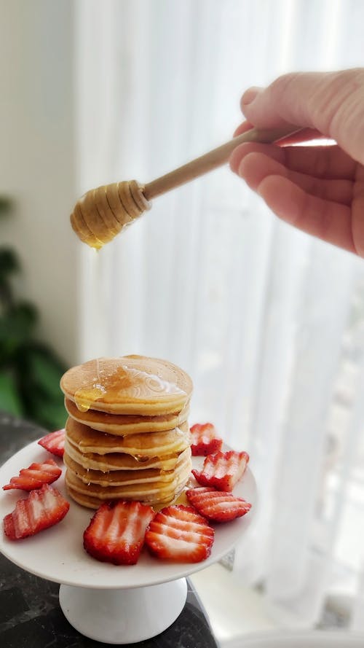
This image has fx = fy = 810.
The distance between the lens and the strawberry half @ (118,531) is 48.8 centimetres.
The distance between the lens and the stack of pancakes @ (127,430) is 51.6 centimetres.
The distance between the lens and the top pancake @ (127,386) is 53.0 centimetres.
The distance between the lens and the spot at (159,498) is 52.9 centimetres.
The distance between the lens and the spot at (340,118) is 48.8 centimetres.
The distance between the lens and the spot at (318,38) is 75.2 centimetres.
